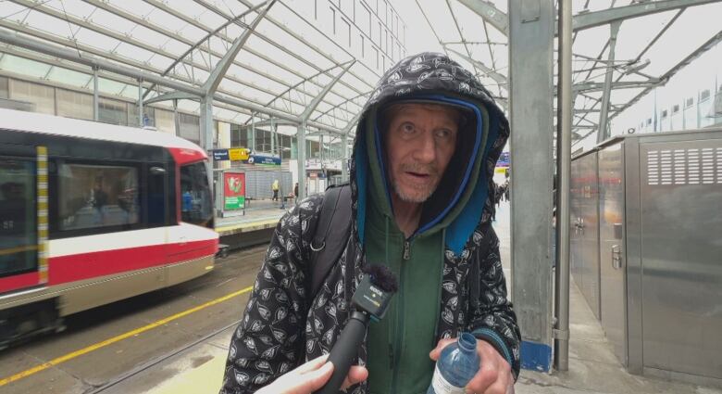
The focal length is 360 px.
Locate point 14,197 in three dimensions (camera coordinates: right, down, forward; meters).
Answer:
(-4.43, 0.01, 4.61)

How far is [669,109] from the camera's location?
1320 centimetres

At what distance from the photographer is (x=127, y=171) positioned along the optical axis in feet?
19.4

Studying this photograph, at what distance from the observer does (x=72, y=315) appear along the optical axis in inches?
237

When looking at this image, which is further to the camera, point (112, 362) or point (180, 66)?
point (180, 66)

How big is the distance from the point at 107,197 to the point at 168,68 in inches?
540

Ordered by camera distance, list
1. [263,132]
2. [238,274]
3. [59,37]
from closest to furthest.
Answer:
[238,274] < [59,37] < [263,132]

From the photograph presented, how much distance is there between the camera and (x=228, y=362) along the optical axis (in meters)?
1.26

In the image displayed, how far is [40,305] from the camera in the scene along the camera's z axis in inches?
189

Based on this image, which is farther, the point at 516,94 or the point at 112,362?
the point at 112,362

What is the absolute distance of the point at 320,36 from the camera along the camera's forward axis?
20469 millimetres

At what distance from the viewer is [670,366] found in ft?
11.1

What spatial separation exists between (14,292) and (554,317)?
6349mm

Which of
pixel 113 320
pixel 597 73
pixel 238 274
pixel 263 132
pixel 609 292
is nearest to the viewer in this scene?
pixel 609 292

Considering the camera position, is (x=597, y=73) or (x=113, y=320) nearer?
(x=113, y=320)

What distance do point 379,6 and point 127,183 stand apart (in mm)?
24332

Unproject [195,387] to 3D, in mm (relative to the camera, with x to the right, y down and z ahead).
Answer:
(-1677, 1926, 3664)

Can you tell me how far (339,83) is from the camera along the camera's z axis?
26.9 meters

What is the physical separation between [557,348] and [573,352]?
68 centimetres

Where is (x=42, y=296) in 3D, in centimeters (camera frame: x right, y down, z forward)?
(-418, 130, 473)

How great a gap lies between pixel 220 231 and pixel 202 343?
693 cm

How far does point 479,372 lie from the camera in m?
1.04

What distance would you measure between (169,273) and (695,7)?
45.8 ft
